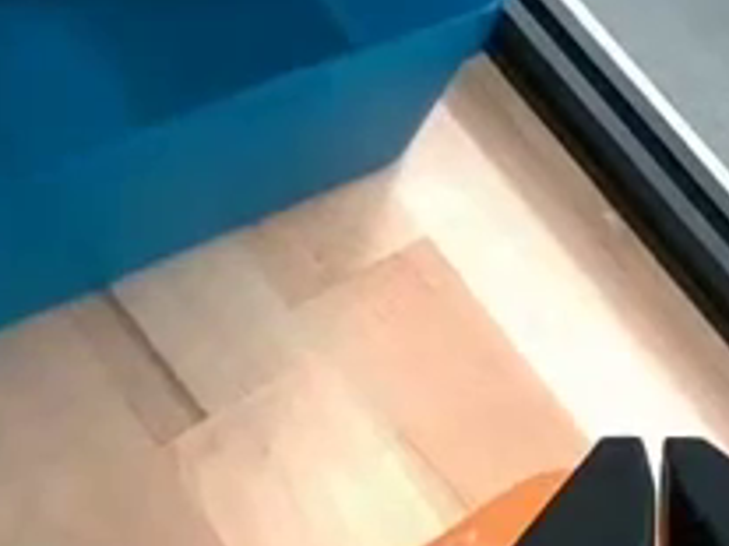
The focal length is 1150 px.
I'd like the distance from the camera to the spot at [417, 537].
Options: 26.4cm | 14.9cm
26.4cm

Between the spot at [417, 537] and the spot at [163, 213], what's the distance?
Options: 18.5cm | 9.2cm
9.2cm

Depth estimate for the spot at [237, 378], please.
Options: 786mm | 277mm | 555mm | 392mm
277mm

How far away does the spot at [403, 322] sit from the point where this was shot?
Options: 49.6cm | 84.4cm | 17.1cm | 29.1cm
29.1cm

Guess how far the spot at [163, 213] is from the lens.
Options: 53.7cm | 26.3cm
26.3cm

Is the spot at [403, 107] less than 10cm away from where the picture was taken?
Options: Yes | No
No

